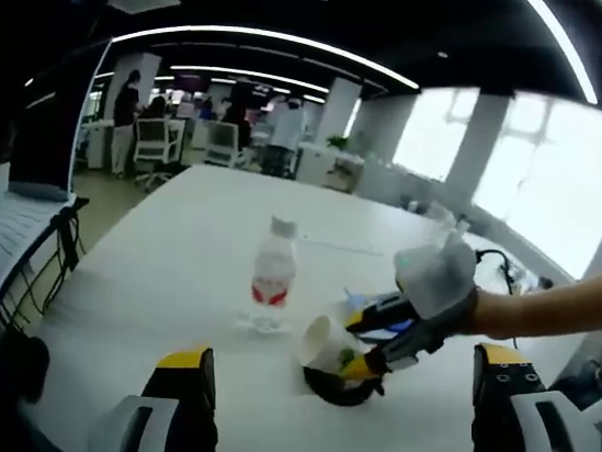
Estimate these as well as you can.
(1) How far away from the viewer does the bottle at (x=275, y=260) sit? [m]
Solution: 0.264 m
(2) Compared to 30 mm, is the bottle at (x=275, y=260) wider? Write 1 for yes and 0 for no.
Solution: 1
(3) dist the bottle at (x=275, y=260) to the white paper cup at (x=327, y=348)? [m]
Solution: 0.117 m
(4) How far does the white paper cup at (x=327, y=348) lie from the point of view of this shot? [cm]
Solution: 24.8 cm
